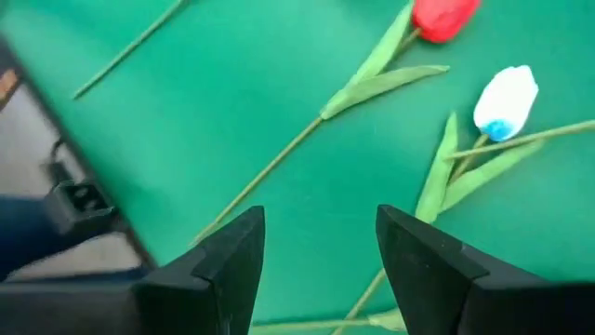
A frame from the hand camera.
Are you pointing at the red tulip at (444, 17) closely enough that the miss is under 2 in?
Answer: No
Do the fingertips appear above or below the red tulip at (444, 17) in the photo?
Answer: Below
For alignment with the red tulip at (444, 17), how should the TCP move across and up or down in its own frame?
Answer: 3.9 in right, 3.2 in up
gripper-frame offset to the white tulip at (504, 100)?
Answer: 5.3 in right, 1.0 in up, 4.6 in forward
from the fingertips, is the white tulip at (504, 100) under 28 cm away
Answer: Yes
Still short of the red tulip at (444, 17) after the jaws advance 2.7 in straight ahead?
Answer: Yes
